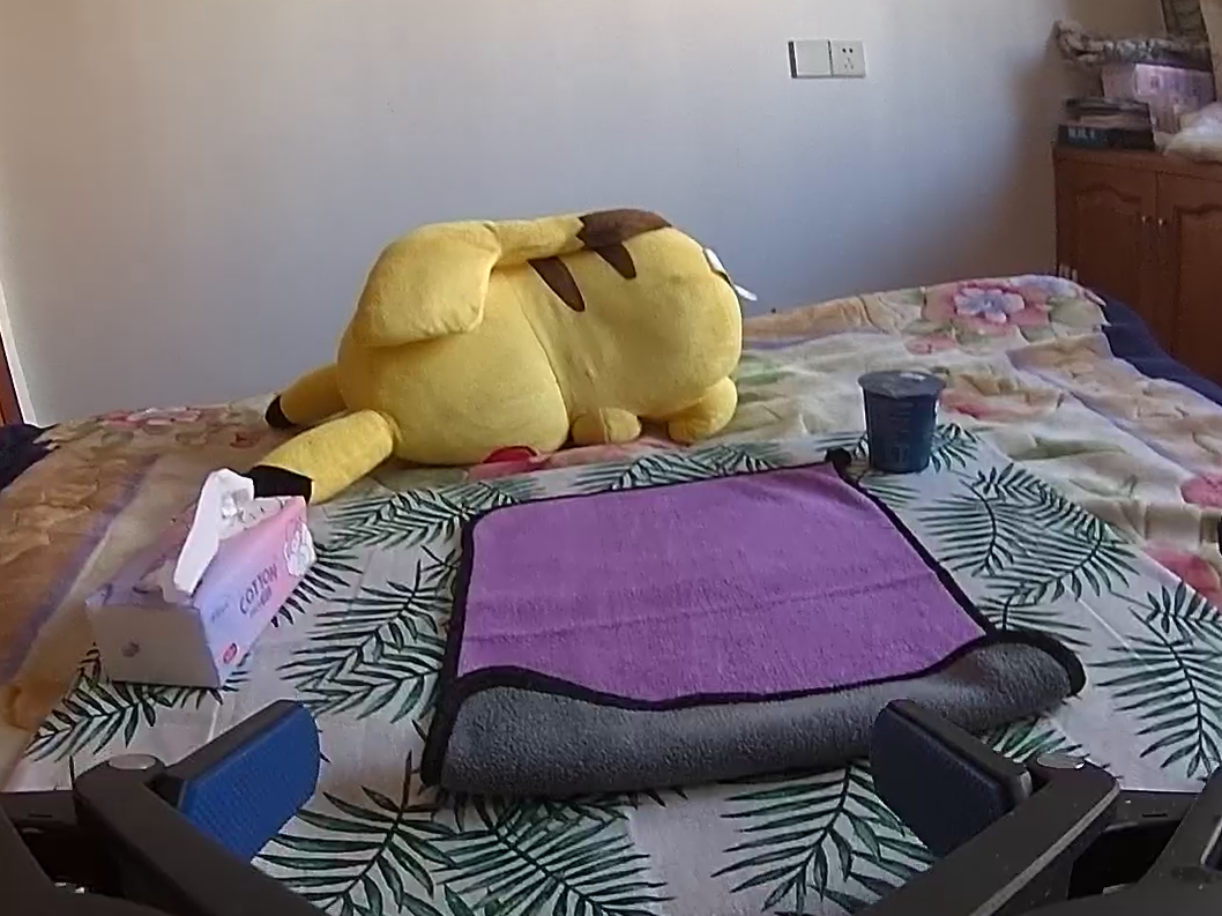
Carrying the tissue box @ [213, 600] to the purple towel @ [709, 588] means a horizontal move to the right in the frame.
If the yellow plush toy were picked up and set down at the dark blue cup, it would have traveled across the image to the right.
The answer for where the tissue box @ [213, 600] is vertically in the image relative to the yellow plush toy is down.
